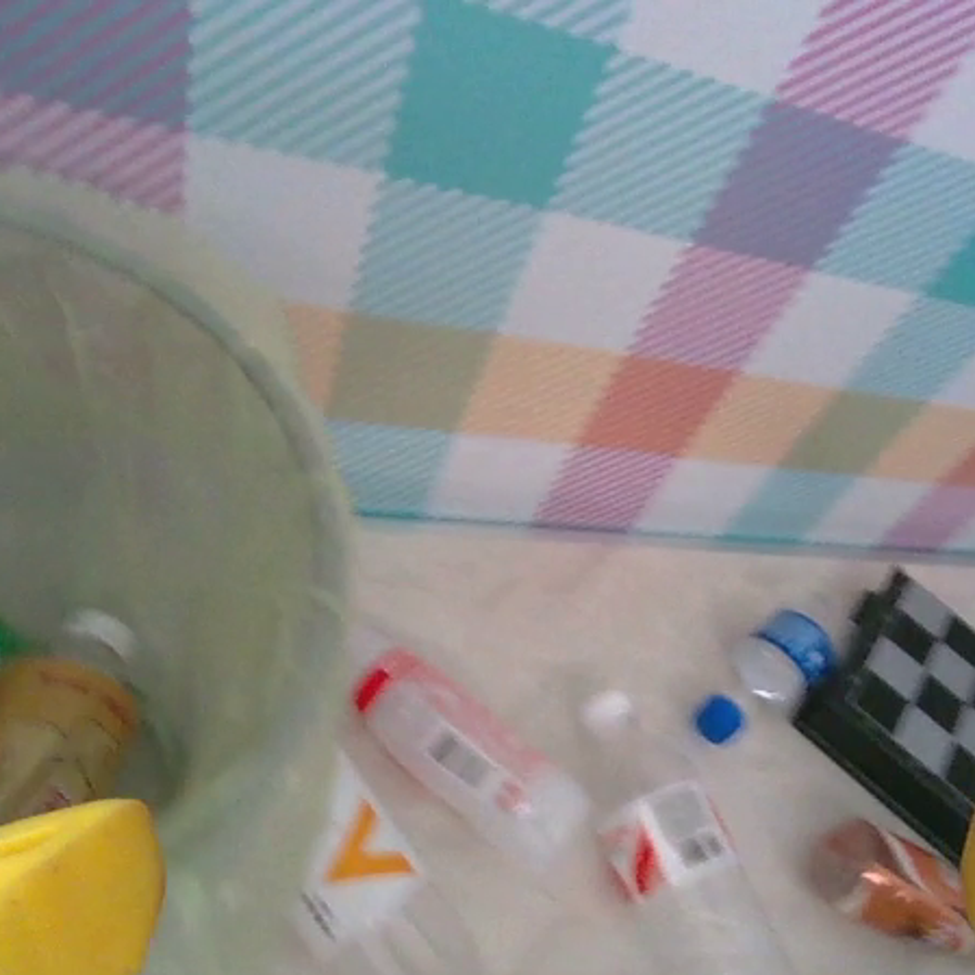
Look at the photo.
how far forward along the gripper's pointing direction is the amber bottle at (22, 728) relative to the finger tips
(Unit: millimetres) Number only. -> 192
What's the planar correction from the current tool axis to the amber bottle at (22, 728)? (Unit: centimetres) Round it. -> 21 to the left; 14 down
